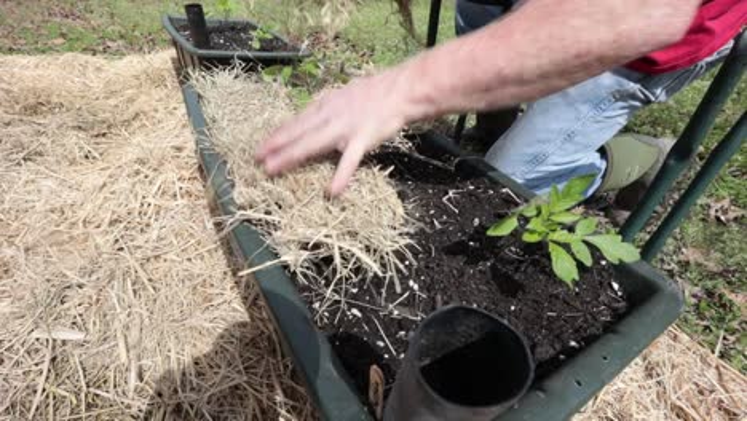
Width-wise, the green leaf seen at (615, 247) comes in at 3 centimetres.
Relative to the camera, the green planter box seen at (222, 55) sits at a depth of 111 centimetres.
